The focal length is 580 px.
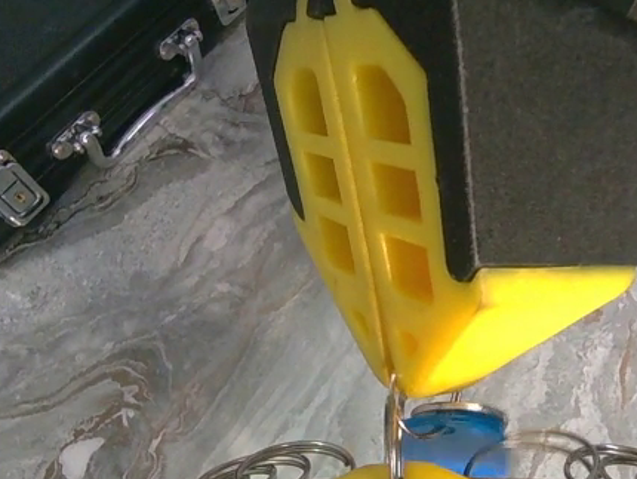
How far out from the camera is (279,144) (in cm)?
10.6

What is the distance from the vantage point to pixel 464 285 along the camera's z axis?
0.237 feet

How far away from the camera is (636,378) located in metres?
0.23

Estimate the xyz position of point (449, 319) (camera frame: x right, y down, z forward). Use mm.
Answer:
(18, 11, 77)

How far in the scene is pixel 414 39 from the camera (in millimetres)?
66

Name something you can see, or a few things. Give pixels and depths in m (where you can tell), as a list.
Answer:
- case (40, 57): 0.359 m
- blue key (458, 442)
- worktop (129, 309): 0.321 m

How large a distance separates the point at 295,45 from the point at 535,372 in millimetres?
203

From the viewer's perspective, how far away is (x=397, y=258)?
3.40 inches

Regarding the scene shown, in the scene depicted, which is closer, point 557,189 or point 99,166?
point 557,189

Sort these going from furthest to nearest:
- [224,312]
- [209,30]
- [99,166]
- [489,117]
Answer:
[209,30], [99,166], [224,312], [489,117]

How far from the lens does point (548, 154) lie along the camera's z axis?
0.224ft

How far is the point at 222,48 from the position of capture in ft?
1.46

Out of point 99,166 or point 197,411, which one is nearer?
point 197,411

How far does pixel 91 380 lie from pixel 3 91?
0.17m

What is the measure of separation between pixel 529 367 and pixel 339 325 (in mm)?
92

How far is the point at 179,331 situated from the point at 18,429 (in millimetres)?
88

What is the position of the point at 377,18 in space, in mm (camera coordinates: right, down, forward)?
(7, -26, 71)

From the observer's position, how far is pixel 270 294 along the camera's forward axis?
0.30 m
